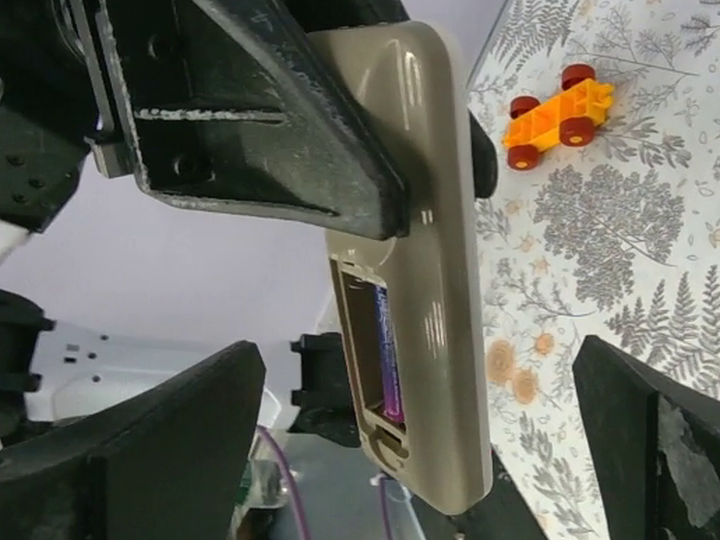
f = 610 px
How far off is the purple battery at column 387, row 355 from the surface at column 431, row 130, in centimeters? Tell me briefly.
roughly 6.0 cm

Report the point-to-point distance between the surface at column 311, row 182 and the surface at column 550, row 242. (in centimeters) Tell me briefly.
Roughly 39.3 cm in a straight line.

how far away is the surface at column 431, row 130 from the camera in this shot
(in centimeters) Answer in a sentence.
I'd estimate 12.5 cm.

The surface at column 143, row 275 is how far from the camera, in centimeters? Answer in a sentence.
That's 78.8 cm.

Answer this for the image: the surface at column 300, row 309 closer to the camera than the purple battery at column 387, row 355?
no

